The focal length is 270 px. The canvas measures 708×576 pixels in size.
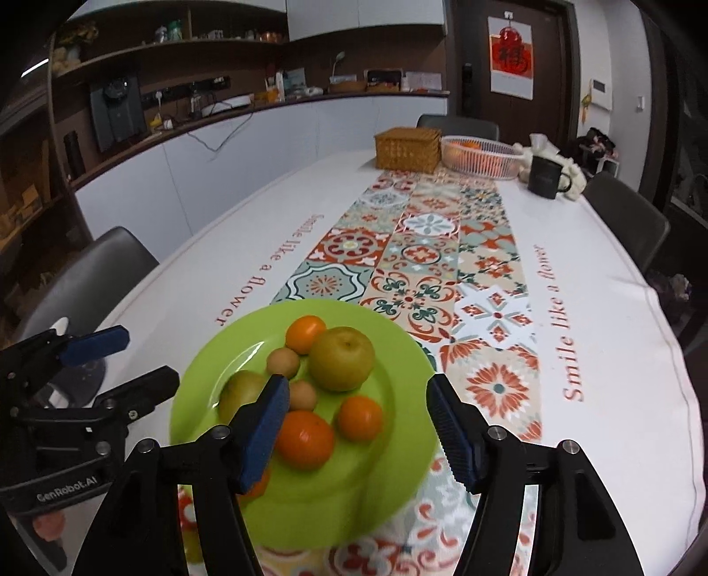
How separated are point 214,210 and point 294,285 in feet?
3.176

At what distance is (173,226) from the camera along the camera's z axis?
33.34 inches

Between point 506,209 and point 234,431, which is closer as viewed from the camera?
point 234,431

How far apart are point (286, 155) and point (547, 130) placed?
6.215ft

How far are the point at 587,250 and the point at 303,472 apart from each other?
52.7 centimetres

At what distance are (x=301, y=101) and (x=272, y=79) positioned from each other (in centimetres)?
24.8

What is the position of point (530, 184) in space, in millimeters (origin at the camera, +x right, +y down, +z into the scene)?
(432, -301, 534)

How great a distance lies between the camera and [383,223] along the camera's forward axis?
0.420 meters

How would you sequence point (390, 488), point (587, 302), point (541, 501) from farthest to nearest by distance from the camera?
point (587, 302), point (390, 488), point (541, 501)

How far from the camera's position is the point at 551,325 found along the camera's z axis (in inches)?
9.52

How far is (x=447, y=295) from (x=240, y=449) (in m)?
0.261

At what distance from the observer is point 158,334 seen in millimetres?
275

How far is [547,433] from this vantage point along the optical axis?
0.162m

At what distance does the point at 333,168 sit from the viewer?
0.710 metres

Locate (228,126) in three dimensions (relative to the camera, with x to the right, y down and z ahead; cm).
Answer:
(-57.5, -79.4, 92.7)

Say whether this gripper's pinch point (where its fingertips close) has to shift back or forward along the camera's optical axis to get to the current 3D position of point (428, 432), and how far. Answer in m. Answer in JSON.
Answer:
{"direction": "forward", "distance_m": 0.034}

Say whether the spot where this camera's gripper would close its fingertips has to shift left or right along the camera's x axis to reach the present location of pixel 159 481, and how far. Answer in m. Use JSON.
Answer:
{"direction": "left", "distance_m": 0.059}

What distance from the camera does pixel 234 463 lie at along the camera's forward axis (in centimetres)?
6.5

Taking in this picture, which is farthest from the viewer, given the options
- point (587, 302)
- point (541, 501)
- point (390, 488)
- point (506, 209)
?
point (506, 209)

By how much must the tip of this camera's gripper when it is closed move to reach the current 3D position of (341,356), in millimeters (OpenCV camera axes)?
(-12, -2, 54)

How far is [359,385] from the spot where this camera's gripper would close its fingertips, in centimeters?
6.9

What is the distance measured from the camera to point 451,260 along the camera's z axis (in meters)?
0.336

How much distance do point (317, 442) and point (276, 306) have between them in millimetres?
150

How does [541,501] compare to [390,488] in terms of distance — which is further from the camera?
[390,488]

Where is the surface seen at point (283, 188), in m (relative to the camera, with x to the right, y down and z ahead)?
(-0.184, -0.289, 0.614)

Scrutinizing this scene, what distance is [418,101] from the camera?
50.41 inches

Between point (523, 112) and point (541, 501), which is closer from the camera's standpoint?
point (541, 501)
